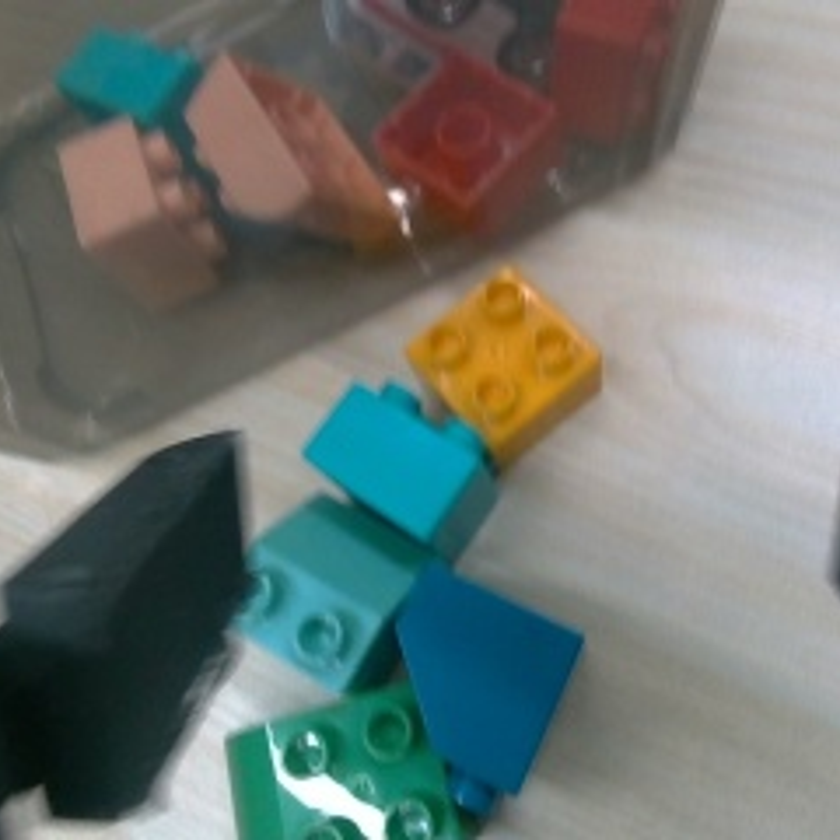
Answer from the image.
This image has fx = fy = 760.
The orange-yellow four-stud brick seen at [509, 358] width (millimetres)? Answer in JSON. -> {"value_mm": 34}
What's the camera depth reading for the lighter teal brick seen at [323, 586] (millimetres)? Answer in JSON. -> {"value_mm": 144}
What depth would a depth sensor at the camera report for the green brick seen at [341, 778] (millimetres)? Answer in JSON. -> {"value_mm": 140}
